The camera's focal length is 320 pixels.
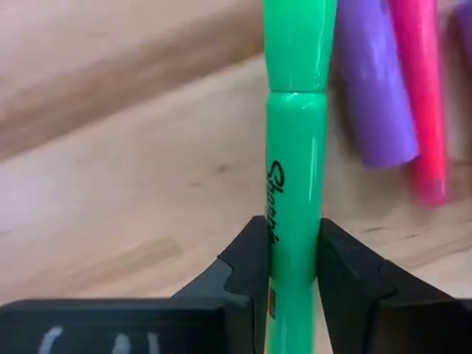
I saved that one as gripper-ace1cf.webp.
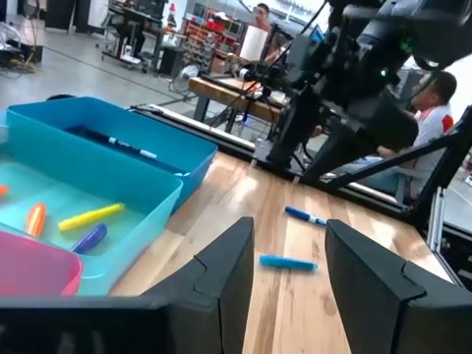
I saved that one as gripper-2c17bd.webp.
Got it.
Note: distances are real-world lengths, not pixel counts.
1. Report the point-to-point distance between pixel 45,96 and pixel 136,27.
about 2324mm
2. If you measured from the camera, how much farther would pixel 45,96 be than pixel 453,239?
about 2224mm
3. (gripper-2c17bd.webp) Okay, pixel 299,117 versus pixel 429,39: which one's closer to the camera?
pixel 429,39
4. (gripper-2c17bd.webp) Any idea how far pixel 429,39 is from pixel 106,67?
about 4957mm
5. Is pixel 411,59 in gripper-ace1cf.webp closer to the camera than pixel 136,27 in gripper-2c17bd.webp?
yes
